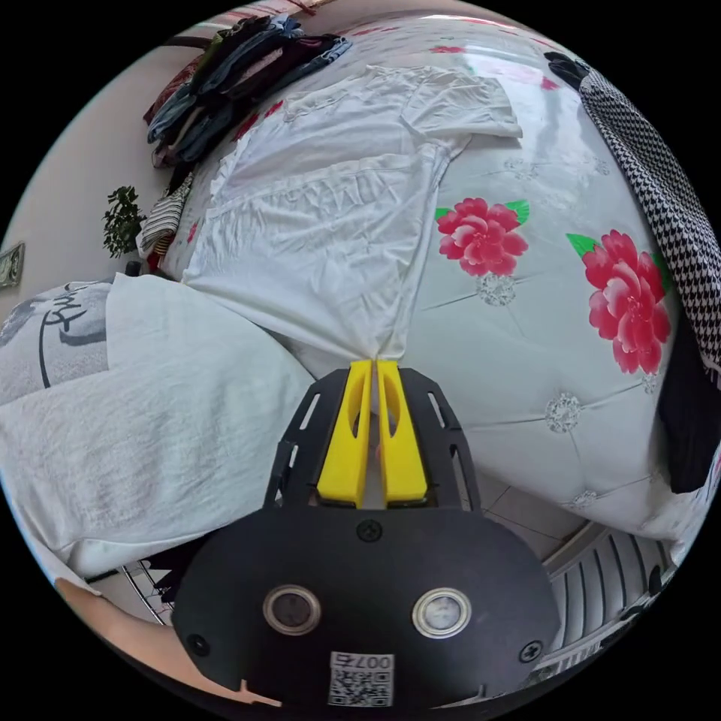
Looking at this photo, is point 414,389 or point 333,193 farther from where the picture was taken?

Between point 414,389 and point 333,193, the object deeper in the scene is point 333,193.

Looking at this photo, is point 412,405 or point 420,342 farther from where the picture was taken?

Between point 412,405 and point 420,342, the object deeper in the scene is point 420,342.

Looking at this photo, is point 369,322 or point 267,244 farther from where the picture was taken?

Between point 369,322 and point 267,244, the object deeper in the scene is point 267,244.

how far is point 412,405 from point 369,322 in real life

The segment joining point 369,322 and point 412,405 has a length of 9.8 centimeters.

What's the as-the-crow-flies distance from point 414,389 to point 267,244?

Taking depth into account, point 414,389 and point 267,244 are 25.0 centimeters apart.

